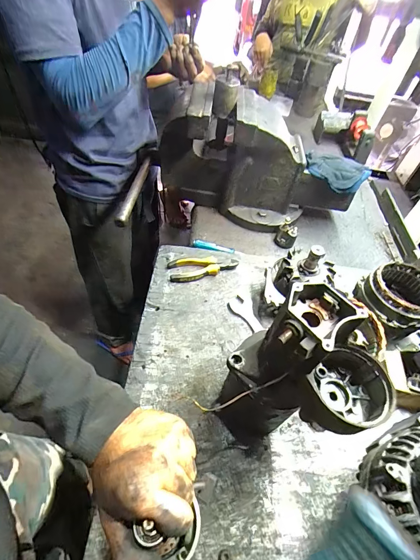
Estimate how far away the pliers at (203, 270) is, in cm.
66.2
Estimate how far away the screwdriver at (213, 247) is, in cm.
74.3
